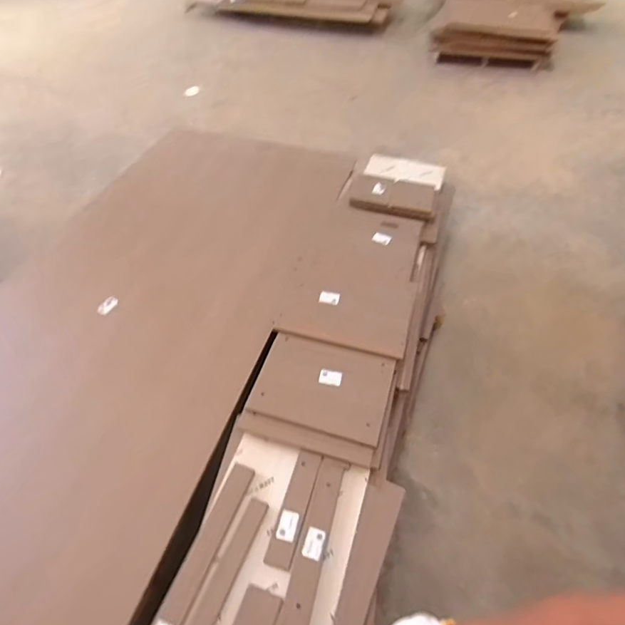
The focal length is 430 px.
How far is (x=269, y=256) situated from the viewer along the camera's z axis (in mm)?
1755

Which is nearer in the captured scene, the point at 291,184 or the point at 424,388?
the point at 424,388

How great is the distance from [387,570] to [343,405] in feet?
1.655

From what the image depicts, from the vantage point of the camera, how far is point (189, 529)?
3.311 feet

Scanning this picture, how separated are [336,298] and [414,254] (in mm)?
321

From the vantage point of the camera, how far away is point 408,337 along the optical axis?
4.224 ft

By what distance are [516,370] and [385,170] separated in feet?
3.200

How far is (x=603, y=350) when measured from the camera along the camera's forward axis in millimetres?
1638

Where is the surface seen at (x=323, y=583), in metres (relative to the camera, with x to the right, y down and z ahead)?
(0.023, 0.580, 0.930)

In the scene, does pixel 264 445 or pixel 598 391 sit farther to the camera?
pixel 598 391

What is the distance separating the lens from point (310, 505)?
1022mm

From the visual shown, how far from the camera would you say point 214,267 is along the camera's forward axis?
174.7 cm

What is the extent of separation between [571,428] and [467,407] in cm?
35.0

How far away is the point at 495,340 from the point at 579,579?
0.778 metres

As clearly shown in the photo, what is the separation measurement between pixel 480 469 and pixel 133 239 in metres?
1.528

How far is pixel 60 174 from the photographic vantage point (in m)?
2.374

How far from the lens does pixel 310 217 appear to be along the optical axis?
164.4 cm

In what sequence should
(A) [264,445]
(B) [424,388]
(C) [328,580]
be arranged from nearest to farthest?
(C) [328,580], (A) [264,445], (B) [424,388]

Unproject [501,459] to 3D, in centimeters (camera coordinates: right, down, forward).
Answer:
(62.6, 48.6, 143.5)

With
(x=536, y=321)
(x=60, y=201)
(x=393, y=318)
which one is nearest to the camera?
(x=393, y=318)

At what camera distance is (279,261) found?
1749 mm

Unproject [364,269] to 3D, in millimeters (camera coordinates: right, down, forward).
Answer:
(173, -143, 1446)

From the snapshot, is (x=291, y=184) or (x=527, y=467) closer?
(x=527, y=467)
